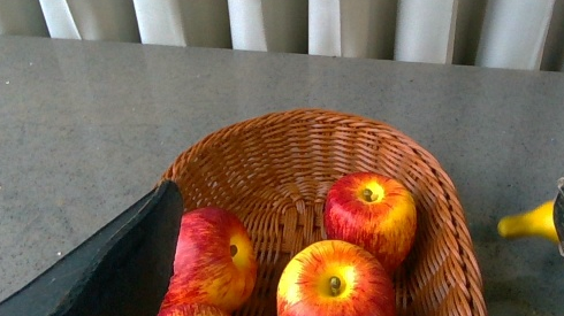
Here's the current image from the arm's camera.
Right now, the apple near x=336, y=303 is 18.6cm from the gripper tips.
